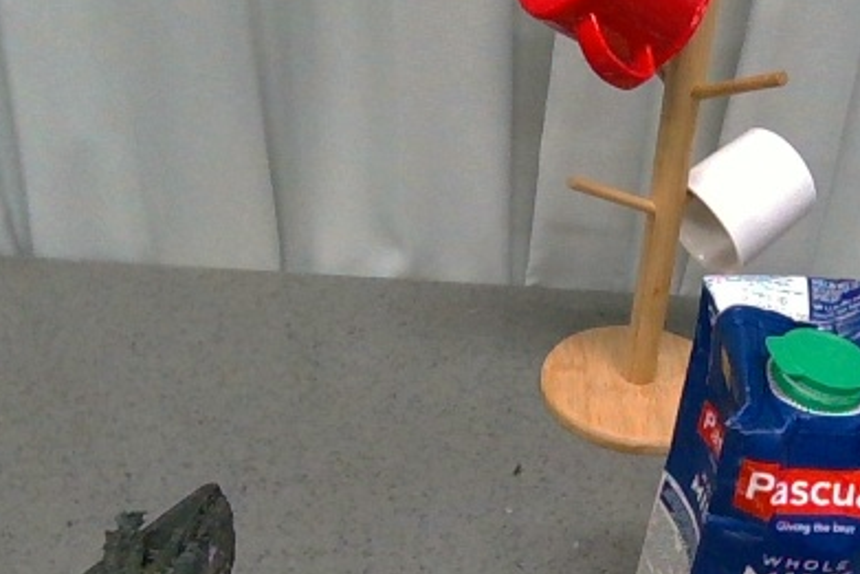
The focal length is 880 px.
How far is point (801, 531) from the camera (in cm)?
28.1
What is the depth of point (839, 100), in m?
0.61
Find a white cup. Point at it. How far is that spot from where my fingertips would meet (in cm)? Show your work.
Where the fingertips would meet: pixel (599, 517), depth ≈ 10.2 cm
White cup: pixel (748, 190), depth ≈ 50.9 cm
Ahead = object depth - fingertip depth = 50.9 - 10.2 = 40.7 cm
Right of the fingertips ≈ 12.8 cm
Down from the fingertips ≈ -11.6 cm
Distance = sqrt(ahead^2 + right^2 + down^2) = sqrt(40.7^2 + 12.8^2 + (-11.6)^2) = 44.2 cm
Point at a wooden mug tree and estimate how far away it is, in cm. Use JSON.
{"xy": [612, 379], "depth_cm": 58.8}
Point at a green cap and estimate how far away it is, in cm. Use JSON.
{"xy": [823, 372], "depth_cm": 27.2}
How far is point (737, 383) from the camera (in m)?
0.28
